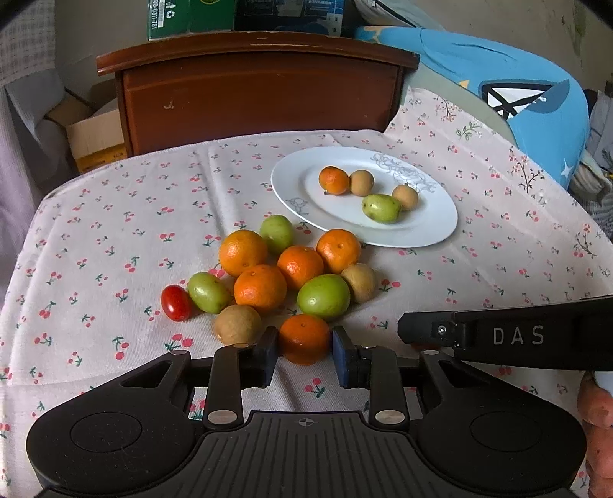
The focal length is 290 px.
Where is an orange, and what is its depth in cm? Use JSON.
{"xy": [243, 249], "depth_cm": 18.6}
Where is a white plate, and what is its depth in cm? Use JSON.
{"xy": [294, 179], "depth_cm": 29.7}
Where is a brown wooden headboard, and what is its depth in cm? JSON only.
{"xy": [192, 89], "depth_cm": 31.2}
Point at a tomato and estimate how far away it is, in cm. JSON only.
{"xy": [175, 301], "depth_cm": 16.7}
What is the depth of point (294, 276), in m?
0.187
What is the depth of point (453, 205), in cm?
28.8
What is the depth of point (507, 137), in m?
0.278
